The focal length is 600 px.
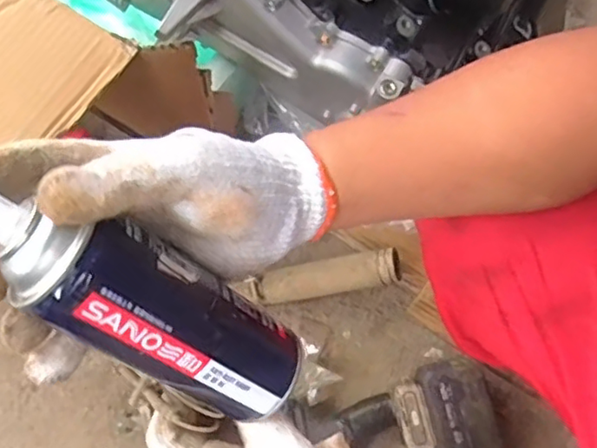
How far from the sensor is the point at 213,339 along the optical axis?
0.291 meters

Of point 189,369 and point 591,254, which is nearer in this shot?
point 189,369

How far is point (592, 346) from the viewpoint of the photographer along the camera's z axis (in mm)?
402

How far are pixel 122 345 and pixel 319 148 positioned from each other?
14.2cm

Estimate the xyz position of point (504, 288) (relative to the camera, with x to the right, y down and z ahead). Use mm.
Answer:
(138, 43, 404)

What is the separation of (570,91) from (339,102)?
35.9cm

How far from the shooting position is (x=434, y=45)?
2.084 feet

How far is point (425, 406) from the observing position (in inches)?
26.77

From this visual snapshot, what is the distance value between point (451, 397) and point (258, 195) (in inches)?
18.96

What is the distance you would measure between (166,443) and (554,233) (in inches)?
10.49

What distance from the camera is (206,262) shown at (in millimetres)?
320

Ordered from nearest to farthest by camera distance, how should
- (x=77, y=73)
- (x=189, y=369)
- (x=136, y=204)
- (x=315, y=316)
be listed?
(x=136, y=204), (x=189, y=369), (x=77, y=73), (x=315, y=316)

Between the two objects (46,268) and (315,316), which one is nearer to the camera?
(46,268)

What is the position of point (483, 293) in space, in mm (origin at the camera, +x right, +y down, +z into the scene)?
(127, 48, 413)

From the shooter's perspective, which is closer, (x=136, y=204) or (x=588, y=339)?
(x=136, y=204)

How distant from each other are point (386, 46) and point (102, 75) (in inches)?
10.81

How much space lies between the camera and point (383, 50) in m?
0.602

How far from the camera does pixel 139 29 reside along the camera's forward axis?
703 millimetres

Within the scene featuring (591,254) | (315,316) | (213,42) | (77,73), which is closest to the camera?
(591,254)

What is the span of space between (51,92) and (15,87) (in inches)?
1.27

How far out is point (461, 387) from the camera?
682mm

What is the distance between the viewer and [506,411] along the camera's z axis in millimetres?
747

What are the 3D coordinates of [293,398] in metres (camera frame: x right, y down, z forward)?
(-0.006, 0.209, 0.724)
